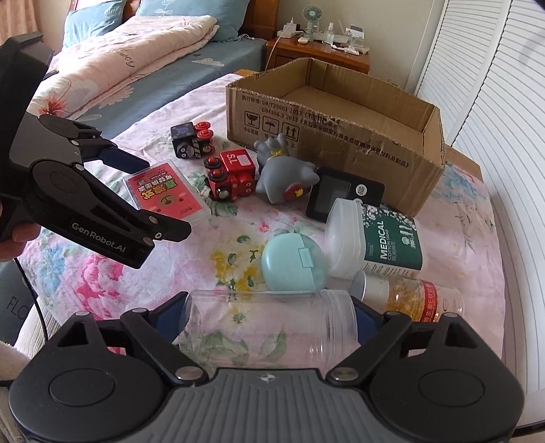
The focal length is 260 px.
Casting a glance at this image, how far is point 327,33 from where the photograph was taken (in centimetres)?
106.6

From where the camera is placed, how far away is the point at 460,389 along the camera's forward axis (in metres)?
0.04

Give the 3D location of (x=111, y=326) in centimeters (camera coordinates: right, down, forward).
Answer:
(-5.6, 3.6, 7.4)

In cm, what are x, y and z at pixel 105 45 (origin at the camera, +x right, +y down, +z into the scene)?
(-58.7, -64.5, 64.1)

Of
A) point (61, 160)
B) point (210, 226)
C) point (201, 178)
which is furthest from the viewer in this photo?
point (201, 178)

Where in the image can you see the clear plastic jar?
(270, 328)

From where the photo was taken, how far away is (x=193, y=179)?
0.28 m

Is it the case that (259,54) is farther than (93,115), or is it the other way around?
(259,54)

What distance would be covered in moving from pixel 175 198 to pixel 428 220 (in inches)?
10.91

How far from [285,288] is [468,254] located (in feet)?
0.75

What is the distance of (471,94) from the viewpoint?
1.845 feet

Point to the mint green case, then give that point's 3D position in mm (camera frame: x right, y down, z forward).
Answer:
[294, 261], at (17, 30, 199)

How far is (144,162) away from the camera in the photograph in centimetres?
23.8

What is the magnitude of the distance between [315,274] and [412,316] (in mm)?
80

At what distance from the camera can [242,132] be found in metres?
0.31

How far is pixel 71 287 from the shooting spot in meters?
0.18

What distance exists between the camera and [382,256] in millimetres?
187

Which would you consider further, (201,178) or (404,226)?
(201,178)

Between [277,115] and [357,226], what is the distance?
14.8cm
